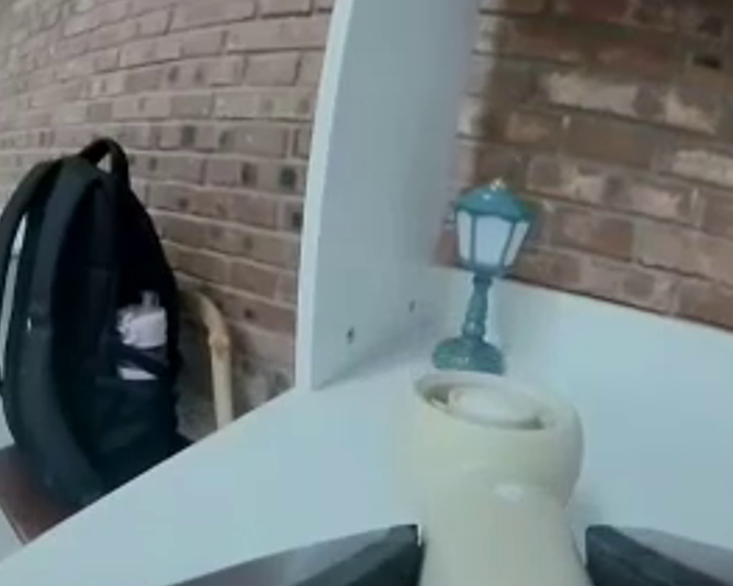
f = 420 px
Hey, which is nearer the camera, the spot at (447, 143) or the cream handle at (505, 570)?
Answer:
the cream handle at (505, 570)
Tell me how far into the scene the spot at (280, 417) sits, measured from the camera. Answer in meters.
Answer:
About 0.331 meters from the camera.
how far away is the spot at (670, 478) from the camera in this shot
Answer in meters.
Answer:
About 0.256 meters from the camera.
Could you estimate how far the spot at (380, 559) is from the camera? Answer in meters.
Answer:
Estimated at 0.083 meters.
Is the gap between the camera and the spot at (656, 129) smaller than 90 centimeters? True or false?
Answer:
true
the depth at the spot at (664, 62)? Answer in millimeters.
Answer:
I'd say 408 millimeters.
